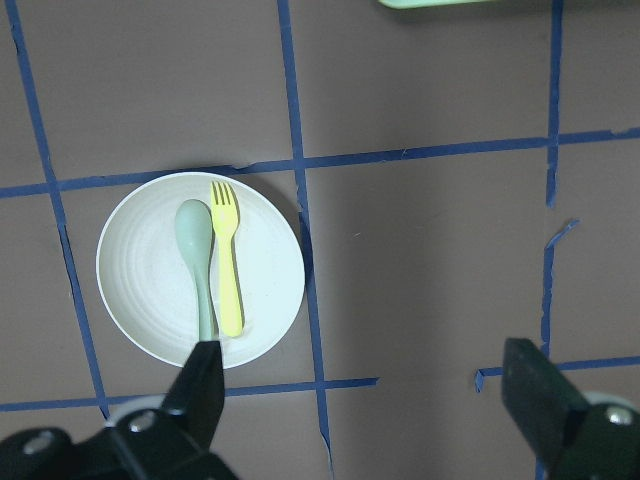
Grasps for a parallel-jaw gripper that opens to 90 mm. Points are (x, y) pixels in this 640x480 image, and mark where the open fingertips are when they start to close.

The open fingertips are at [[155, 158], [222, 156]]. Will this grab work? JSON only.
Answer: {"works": false, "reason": "slips"}

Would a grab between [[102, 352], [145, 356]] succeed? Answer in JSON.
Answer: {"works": false, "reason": "misses"}

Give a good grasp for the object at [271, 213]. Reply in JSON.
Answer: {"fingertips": [[176, 275], [249, 267]]}

